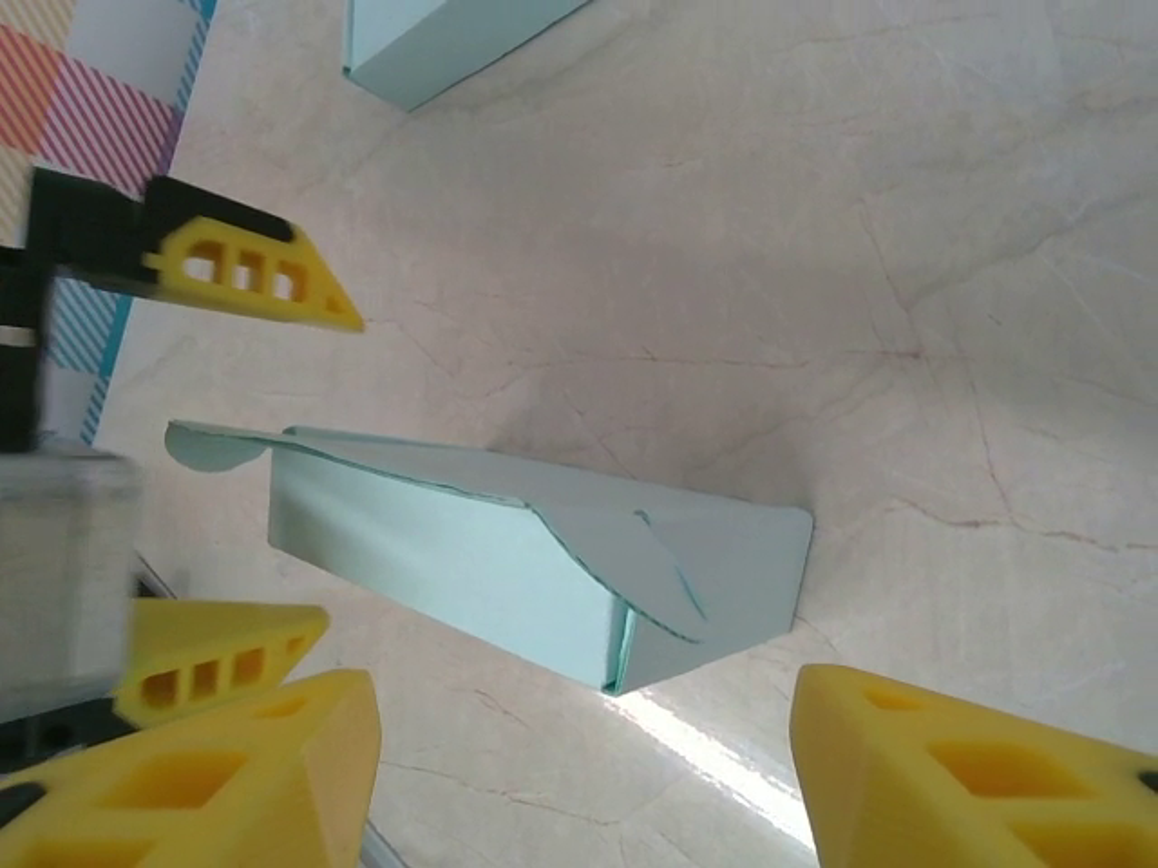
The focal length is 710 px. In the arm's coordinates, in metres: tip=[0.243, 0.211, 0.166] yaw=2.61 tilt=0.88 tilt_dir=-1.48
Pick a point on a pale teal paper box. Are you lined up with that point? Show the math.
Pale teal paper box: pixel (617, 583)
Spot straight below the gripper: (874, 636)
Offset right in the picture ~ -0.024 m
Offset up in the picture ~ 0.016 m
Picture right, in the arm's axes = (cos(yaw), sin(yaw)) = (cos(2.61), sin(2.61)) = (-0.862, 0.507)
Picture up, in the arm's axes = (-sin(yaw), cos(yaw)) = (-0.507, -0.862)
Move = offset right * picture right + offset up * picture up = -0.024 * (-0.862, 0.507) + 0.016 * (-0.507, -0.862) = (0.013, -0.026) m
New position = tip + move = (0.243, 0.211) + (0.013, -0.026) = (0.256, 0.185) m
Length of the move = sqrt(0.013**2 + (-0.026)**2) = 0.029 m
Lined up (within 0.02 m)? 0.029 >= 0.02, so no
